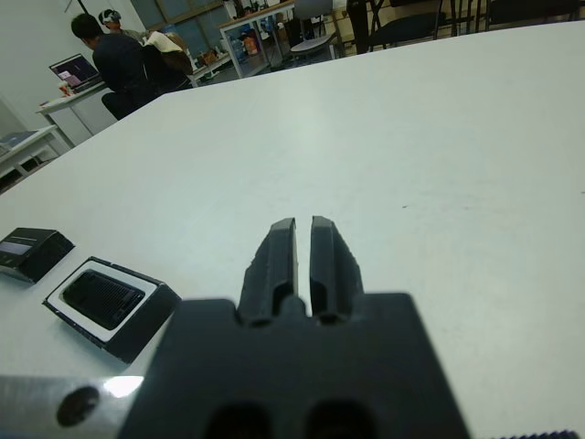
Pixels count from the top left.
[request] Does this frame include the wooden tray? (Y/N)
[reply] N
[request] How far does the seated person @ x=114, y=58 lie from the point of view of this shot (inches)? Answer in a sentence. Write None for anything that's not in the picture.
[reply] The seated person @ x=114, y=58 sits 80.5 inches from the camera.
